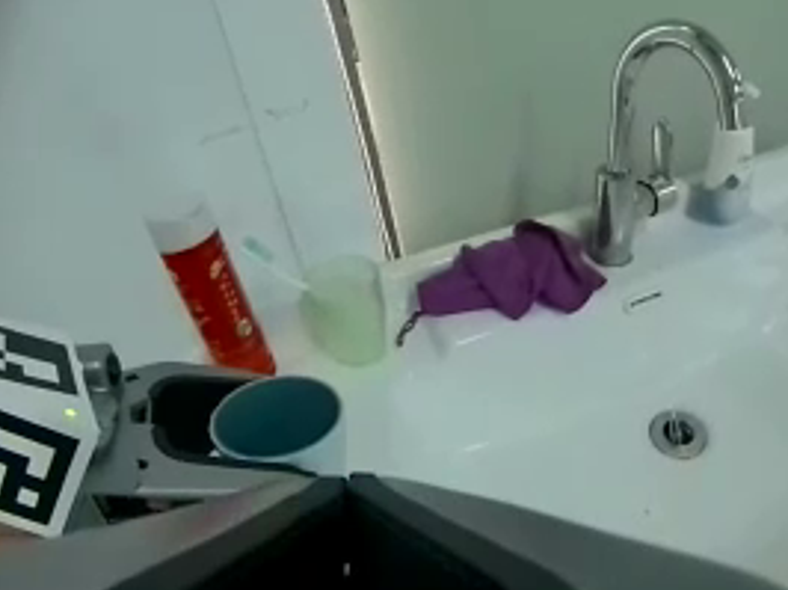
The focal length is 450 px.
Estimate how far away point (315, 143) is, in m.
0.436
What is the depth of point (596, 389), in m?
0.437
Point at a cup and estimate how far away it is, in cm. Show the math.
Location: (276, 419)
Endpoints: (211, 425), (342, 425)
Apparent size = 342 - 211 = 131 px
Real size ≈ 7.9 cm
Distance = focal length × real size / apparent size = 450 × 7.9 / 131 = 27.1 cm
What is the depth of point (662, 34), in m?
0.294
